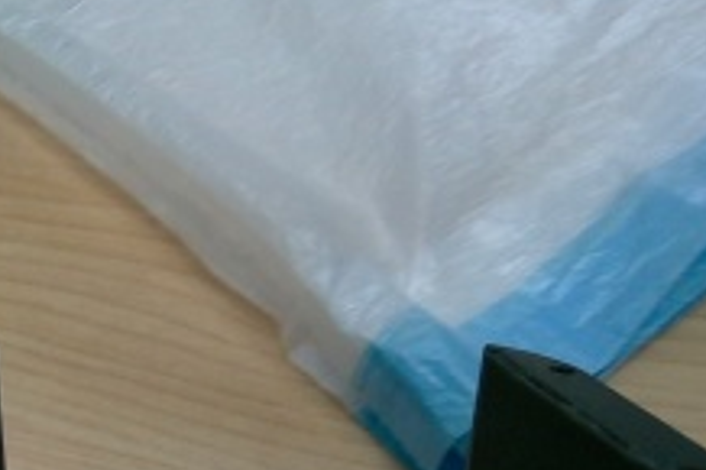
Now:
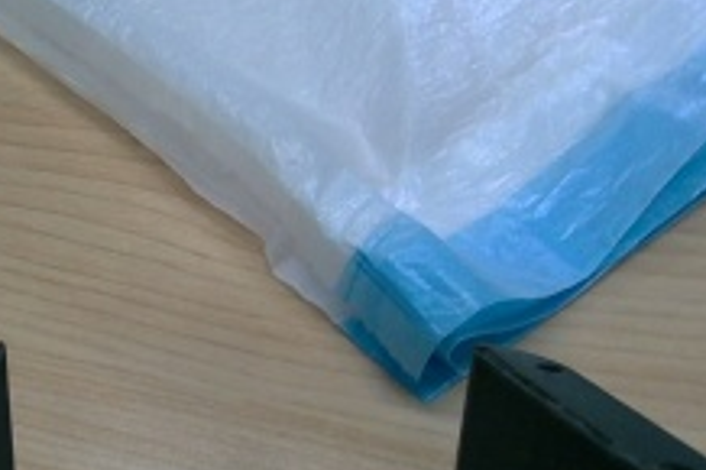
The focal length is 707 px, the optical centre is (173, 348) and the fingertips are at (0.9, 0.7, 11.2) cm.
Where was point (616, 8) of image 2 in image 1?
[628, 84]
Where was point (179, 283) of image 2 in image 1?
[197, 368]
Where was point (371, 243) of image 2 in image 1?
[384, 338]
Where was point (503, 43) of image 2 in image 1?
[516, 119]
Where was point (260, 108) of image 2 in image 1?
[276, 195]
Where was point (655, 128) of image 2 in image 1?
[671, 211]
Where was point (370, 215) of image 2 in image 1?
[383, 309]
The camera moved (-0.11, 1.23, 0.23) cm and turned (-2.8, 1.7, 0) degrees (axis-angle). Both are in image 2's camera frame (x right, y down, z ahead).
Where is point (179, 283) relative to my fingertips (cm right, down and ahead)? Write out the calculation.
Match in image 1: (197, 368)
Lens distortion: small
Corrected for the turn = (197, 368) rotated by (2.8, -1.7, 0) degrees = (176, 333)
Disparity in y = 333 - 283 = 50 px
Pixels from centre = 333 - 348 = -15 px
Depth = (focal length * move down - pixels from centre * move ahead) / disparity = (707 * 1.23 - (-15) * 0.23) / 50 = (869.61 - (-3.45)) / 50 = 873.06 / 50 = 17.5 cm
Right of the camera = (x - centre x) * depth / focal length = (179 - 173) * 17.5 / 707 = 0.1 cm
Down from the camera = (y - centre y) * depth / focal length = (283 - 348) * 17.5 / 707 = -1.6 cm
From the fingertips = (right, down, depth) - fingertips = (0.1, -1.6, 17.5) - (0.9, 0.7, 11.2) = (-0.8, -2.3, 6.3) cm
Between the fingers? no
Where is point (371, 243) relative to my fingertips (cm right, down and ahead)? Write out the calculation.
Match in image 1: (384, 338)
Lens distortion: small
Corrected for the turn = (384, 338) rotated by (2.8, -1.7, 0) degrees = (362, 304)
Disparity in y = 304 - 243 = 61 px
Pixels from centre = 304 - 348 = -44 px
Depth = (focal length * move down - pixels from centre * move ahead) / disparity = (707 * 1.23 - (-44) * 0.23) / 61 = (869.61 - (-10.12)) / 61 = 879.73 / 61 = 14.4 cm
Right of the camera = (x - centre x) * depth / focal length = (371 - 173) * 14.4 / 707 = 4.0 cm
Down from the camera = (y - centre y) * depth / focal length = (243 - 348) * 14.4 / 707 = -2.1 cm
From the fingertips = (right, down, depth) - fingertips = (4.0, -2.1, 14.4) - (0.9, 0.7, 11.2) = (3.1, -2.8, 3.2) cm
Between the fingers? no
